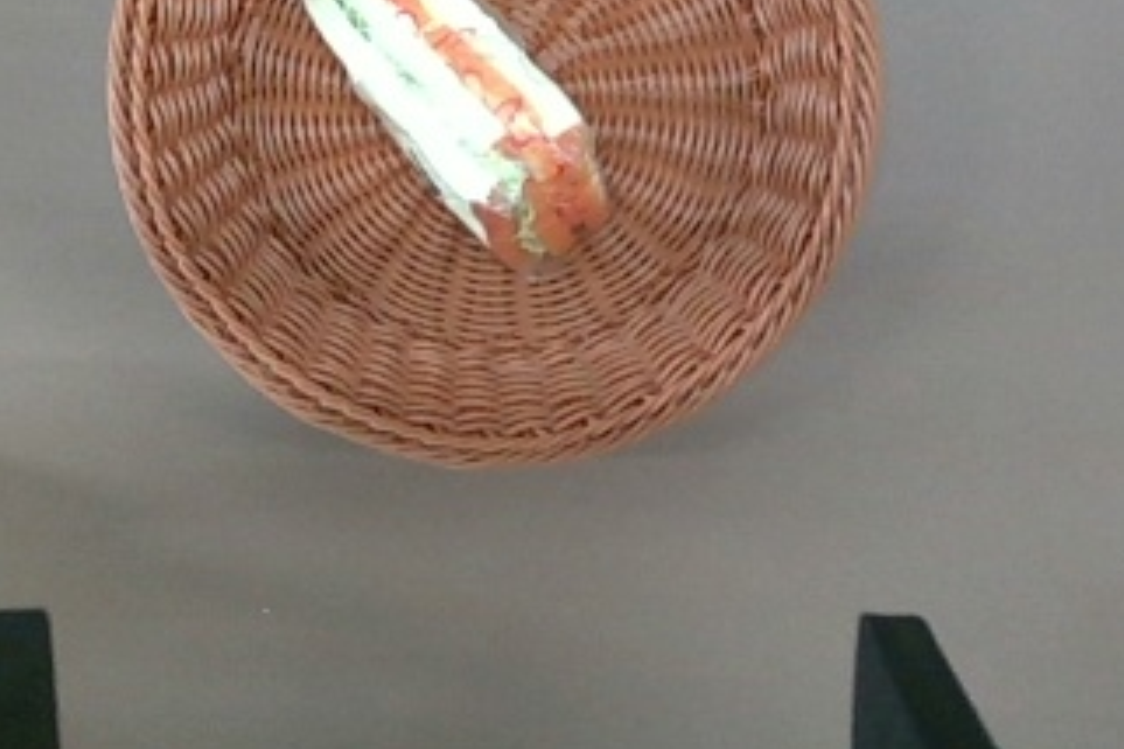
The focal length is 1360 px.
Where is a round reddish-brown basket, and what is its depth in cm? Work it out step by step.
Pixel: (730, 47)
Edges: (110, 84), (880, 84)
Apparent span = 880 - 110 = 770 px
Real span ~ 29.2 cm
Depth = focal length * real span / apparent span = 1360 * 29.2 / 770 = 51.6 cm
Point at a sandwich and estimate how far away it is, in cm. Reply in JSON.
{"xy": [449, 89], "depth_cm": 46.6}
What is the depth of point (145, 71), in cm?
51.3
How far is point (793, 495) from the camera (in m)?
0.600
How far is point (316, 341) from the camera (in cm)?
55.3
